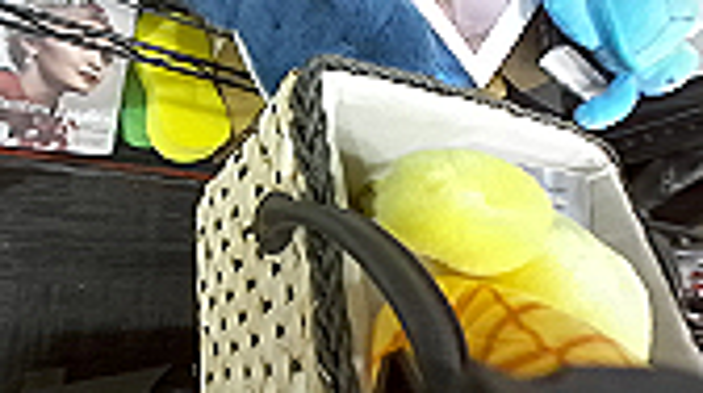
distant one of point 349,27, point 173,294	point 173,294
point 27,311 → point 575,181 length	35 inches
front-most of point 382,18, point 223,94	point 382,18
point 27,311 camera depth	27 inches
